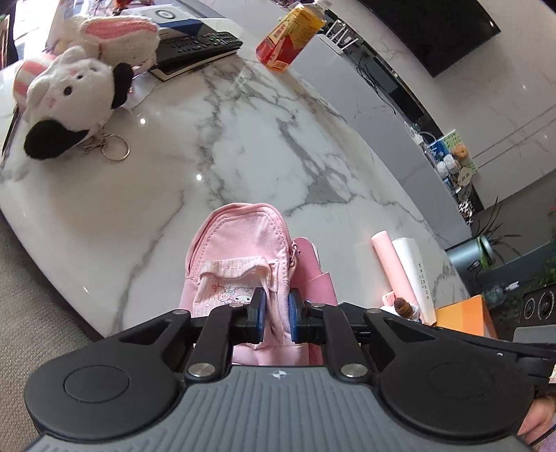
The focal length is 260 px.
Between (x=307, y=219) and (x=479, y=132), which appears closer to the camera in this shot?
(x=307, y=219)

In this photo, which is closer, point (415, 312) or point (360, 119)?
point (415, 312)

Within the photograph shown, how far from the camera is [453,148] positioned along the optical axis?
1.28 metres

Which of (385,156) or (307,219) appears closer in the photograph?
(307,219)

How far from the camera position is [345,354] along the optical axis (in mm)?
63

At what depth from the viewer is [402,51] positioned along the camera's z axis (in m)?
1.09

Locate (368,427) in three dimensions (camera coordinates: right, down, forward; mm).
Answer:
(18, 41, 37)

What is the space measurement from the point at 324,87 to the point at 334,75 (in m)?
0.10

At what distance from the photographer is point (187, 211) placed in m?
0.20

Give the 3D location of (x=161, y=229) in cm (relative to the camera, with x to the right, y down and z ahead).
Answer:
(-8.9, 0.3, 17.8)

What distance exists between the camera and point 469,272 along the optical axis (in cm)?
130.7

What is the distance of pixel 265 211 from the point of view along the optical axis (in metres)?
0.15

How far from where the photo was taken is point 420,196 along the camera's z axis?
1.46m

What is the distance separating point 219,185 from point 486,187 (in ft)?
6.05

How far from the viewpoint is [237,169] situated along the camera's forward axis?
25.3 cm

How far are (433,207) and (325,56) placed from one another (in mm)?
1160

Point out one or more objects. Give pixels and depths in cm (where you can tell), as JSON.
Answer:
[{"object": "white tube", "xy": [417, 275], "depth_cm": 35.0}, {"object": "white marble table", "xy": [174, 195], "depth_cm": 19.7}, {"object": "cartoon pocket", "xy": [230, 292], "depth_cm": 13.5}, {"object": "key ring", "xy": [125, 152]}, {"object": "pink tube", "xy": [393, 268], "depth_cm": 31.6}, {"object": "black remote control", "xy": [198, 43], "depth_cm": 26.5}]

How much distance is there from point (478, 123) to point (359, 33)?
90.1 centimetres
